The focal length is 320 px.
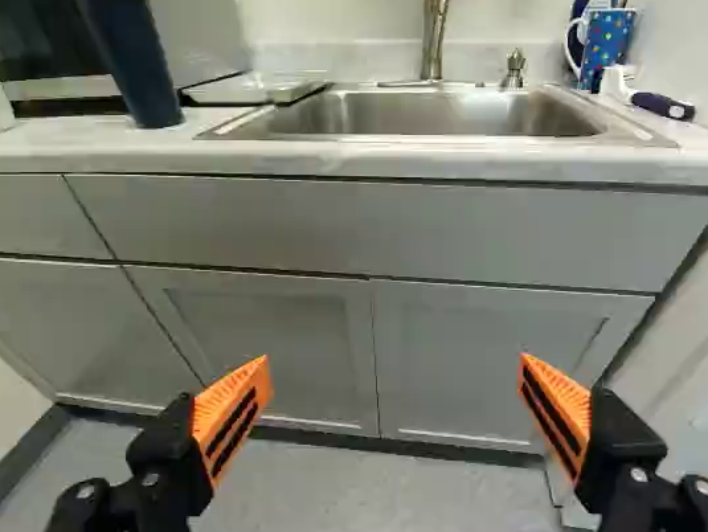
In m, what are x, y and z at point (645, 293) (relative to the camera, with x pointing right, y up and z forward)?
(0.414, -0.037, 0.393)

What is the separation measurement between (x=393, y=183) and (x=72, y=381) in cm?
93.6

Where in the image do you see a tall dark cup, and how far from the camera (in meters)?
(132, 60), 0.466 meters

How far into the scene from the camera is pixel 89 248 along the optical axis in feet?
1.849

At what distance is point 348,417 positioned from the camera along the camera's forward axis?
0.706 metres

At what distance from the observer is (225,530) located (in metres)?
0.675

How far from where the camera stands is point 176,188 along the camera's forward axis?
0.467m

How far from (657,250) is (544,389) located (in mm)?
381

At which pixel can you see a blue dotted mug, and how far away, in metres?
(605, 41), 0.569 metres

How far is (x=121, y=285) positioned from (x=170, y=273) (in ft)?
0.367

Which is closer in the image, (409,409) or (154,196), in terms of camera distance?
(154,196)

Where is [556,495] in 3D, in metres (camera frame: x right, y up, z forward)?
(0.460, -0.523, 0.613)

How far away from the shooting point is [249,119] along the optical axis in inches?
21.07

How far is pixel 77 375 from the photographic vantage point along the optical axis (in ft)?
2.595

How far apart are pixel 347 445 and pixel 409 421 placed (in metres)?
0.239

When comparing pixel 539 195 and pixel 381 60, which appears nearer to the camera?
pixel 539 195

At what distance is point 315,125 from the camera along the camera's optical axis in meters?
0.679

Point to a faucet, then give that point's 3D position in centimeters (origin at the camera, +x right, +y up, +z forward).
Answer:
[437, 24], at (16.8, 47.8, 64.1)

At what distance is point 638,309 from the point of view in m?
0.399

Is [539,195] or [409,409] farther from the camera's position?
[409,409]
